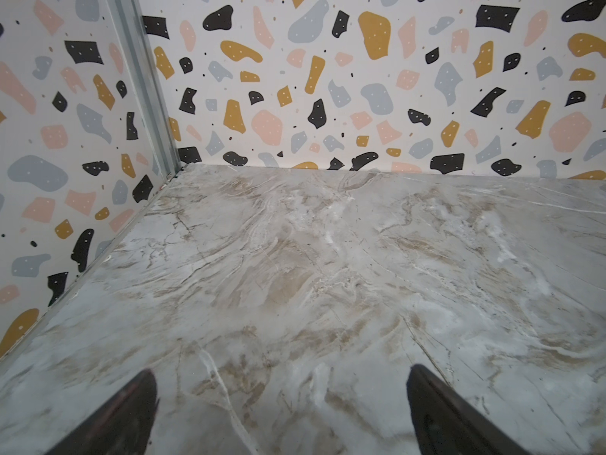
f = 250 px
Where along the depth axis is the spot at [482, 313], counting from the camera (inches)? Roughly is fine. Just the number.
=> 10
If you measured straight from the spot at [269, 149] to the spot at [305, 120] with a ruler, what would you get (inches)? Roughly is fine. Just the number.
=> 3
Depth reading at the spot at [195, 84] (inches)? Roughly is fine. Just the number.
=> 17
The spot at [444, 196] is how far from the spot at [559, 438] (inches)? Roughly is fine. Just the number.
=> 11
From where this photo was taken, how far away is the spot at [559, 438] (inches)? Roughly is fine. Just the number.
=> 7
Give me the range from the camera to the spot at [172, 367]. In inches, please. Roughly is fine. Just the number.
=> 7
